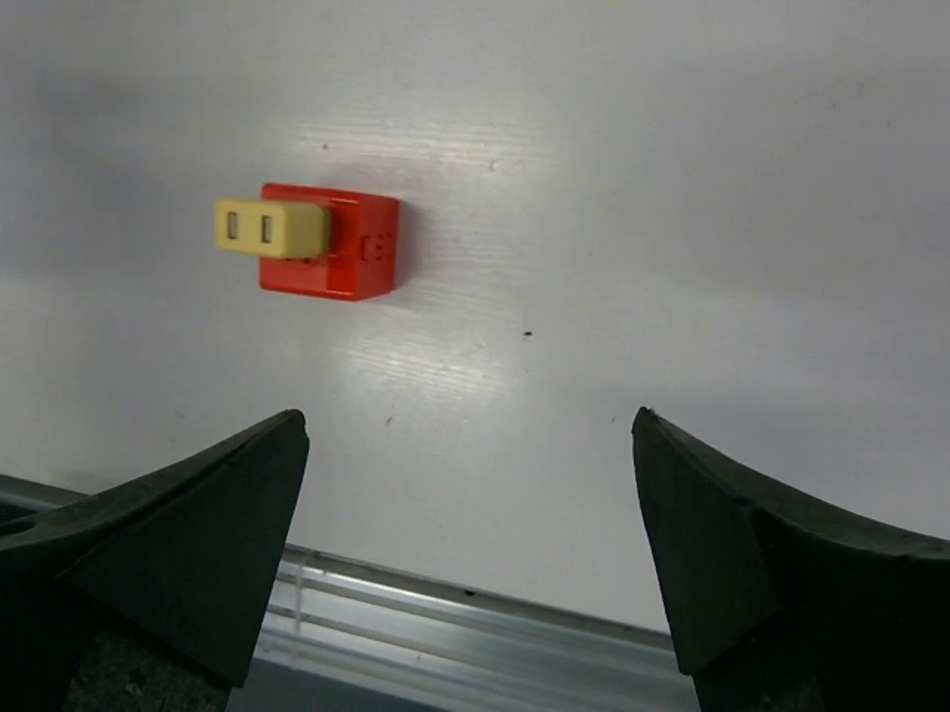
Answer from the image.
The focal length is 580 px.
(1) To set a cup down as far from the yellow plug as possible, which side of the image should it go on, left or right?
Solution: right
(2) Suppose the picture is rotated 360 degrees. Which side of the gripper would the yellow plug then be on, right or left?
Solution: left
